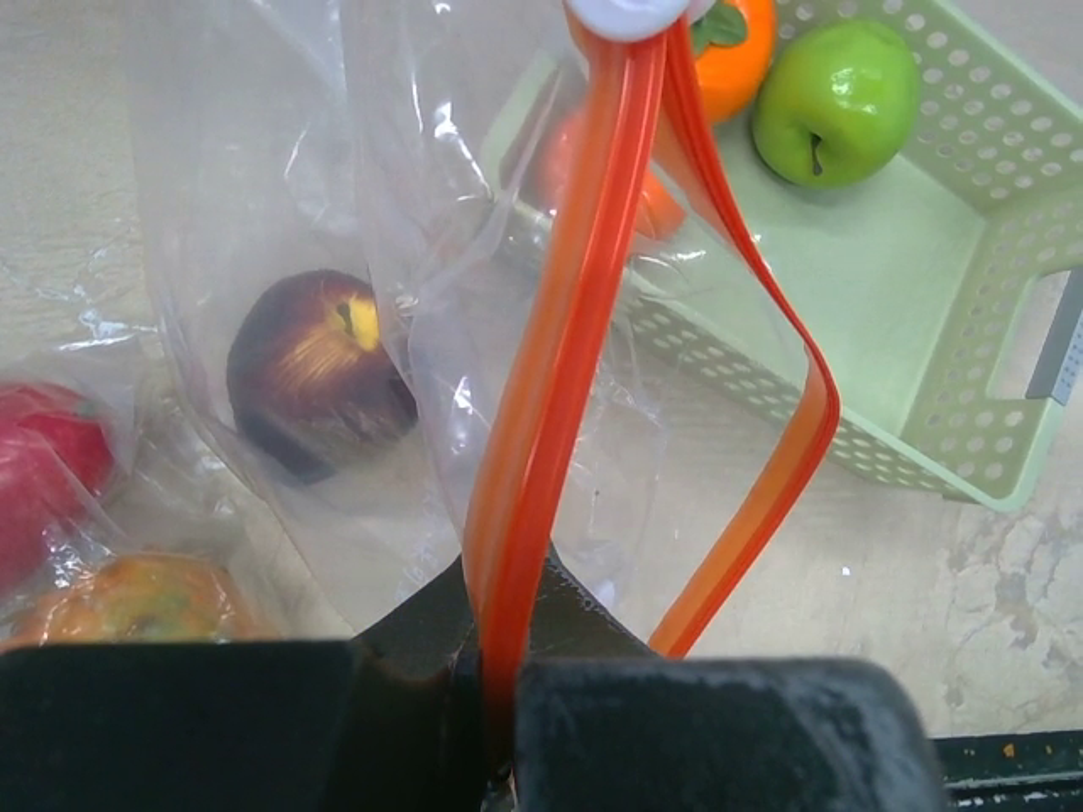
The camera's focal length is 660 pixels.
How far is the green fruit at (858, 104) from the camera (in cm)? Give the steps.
True size ≈ 7.9 cm
Edges: (753, 104), (918, 104)
Apparent size = 918 - 753 = 165 px
Distance = focal length × true size / apparent size = 660 × 7.9 / 165 = 31.6 cm
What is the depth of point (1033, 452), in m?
0.31
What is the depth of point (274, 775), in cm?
2.9
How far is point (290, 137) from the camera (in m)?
0.31
